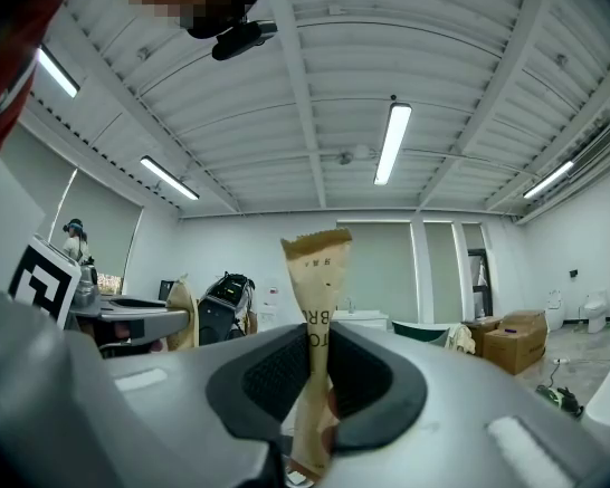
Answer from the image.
How far from the camera would you say the surface at x=476, y=252 is?
a: 2.67 m
b: 15.02 m
c: 8.45 m
d: 4.75 m
=> a
How far does the surface at x=451, y=155 sit from the surface at x=470, y=254?
a: 0.80 m
b: 1.74 m
c: 2.56 m
d: 1.18 m
=> c
Find which of the surface at x=451, y=155 and the surface at x=470, y=254 lies farther from the camera.
a: the surface at x=451, y=155
b: the surface at x=470, y=254
=> b
distance the surface at x=350, y=95 and the surface at x=451, y=208
a: 0.70 m
b: 1.44 m
c: 2.97 m
d: 0.34 m
=> c
